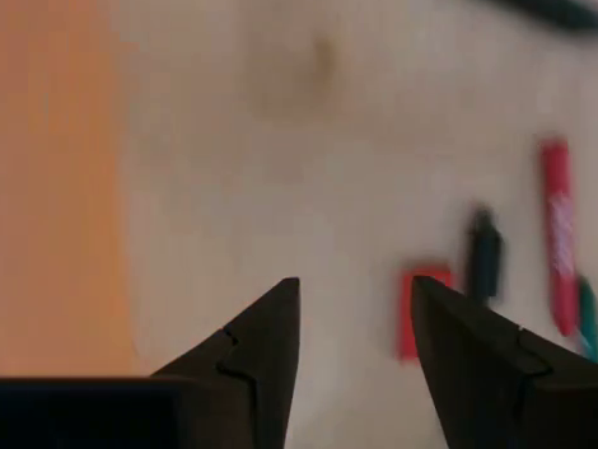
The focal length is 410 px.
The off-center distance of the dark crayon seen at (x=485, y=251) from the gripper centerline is 5.3 cm to the right.
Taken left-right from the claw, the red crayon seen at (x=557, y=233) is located 8.2 cm to the right.
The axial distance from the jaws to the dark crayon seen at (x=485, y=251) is 4.5 cm.
